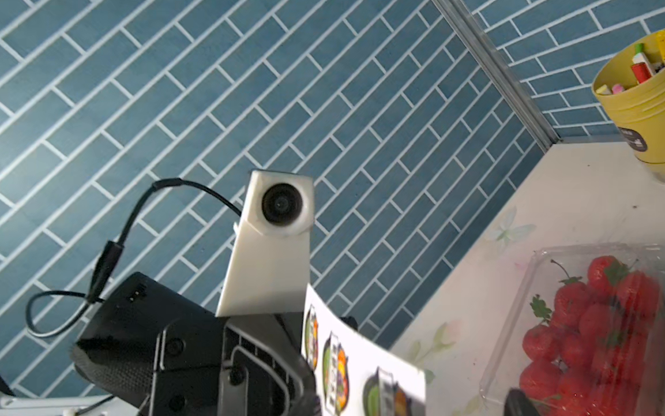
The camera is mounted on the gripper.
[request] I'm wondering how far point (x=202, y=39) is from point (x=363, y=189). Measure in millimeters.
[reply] Approximately 365mm.
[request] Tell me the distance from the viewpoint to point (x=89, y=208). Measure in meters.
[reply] I'd estimate 0.685m.
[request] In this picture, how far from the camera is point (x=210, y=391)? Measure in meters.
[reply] 0.197m.
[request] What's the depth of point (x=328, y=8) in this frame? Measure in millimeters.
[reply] 705mm, roughly.
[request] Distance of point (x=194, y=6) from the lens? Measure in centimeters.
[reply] 67.4cm from the camera.
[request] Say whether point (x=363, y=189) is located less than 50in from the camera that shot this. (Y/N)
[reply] Y
